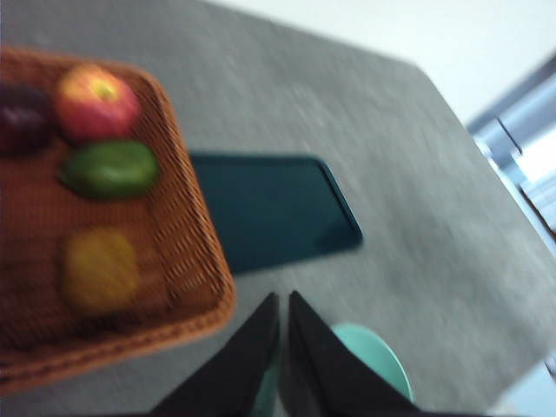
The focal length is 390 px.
To move the green fruit @ (115, 168) away from the middle of the image, do I slide it left or right? left
From the camera's viewpoint, would 'go left of the green fruit @ (115, 168)' be a good hint for finding the dark purple fruit @ (28, 116)? yes
